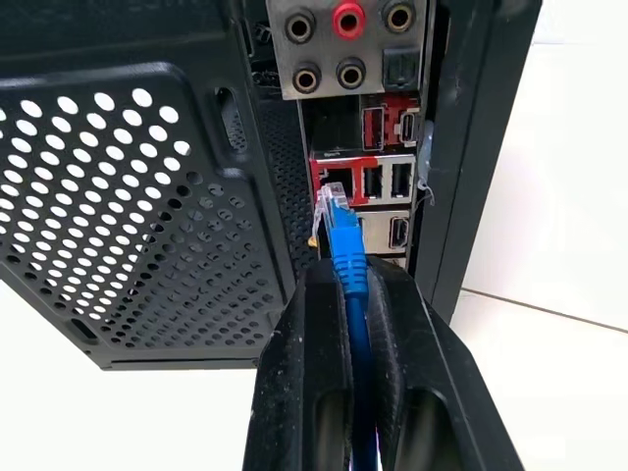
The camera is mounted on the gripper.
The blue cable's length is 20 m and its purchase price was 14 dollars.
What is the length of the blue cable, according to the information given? The blue cable is 20 m long.
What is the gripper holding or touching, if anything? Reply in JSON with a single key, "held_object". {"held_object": "blue network cable"}
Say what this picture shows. A gripper is holding the plug of a blue cable close to the ports on the back of a black computer case.
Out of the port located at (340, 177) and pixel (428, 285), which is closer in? the port located at (340, 177)
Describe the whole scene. A dark gripper holds a blue network cable with a clear plastic plug up to the back of a black computer case. The case has a panel of ports, including round audio jacks and USB ports, with a perforated black metal section to the left. The surroundings are plain and white.
